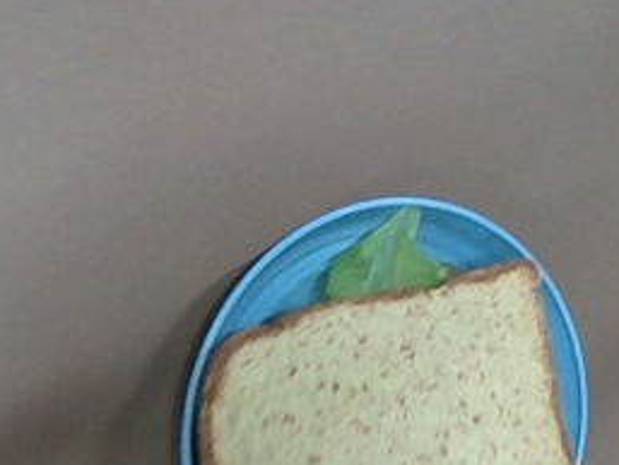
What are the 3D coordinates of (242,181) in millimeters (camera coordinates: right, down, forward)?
(-29, -21, 396)

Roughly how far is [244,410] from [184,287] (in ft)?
0.207

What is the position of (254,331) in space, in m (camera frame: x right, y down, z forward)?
(-0.022, 0.038, 0.357)

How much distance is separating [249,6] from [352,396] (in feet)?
0.549

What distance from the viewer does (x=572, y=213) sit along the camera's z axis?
0.474 metres

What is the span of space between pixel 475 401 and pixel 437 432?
0.065ft

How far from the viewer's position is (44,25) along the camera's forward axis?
1.180ft

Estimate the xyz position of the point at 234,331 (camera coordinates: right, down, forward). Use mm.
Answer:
(-30, 39, 364)

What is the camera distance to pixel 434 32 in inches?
17.30

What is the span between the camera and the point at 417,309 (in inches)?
14.56

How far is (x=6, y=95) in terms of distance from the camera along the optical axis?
1.156ft

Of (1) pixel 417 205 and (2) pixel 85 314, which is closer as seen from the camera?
(2) pixel 85 314

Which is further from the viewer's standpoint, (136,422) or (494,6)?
(494,6)

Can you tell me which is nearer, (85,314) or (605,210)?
(85,314)

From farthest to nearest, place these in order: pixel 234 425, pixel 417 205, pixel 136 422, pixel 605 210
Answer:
pixel 605 210 → pixel 417 205 → pixel 136 422 → pixel 234 425

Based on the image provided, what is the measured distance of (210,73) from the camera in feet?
1.281

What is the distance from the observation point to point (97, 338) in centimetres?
36.6

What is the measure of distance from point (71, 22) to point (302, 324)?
14.7 centimetres

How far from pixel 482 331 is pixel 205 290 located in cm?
11.3

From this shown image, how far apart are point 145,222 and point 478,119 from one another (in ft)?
0.553

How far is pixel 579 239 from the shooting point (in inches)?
18.73

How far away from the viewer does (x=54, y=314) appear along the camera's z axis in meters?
0.358

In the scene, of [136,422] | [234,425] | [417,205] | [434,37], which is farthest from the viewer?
[434,37]
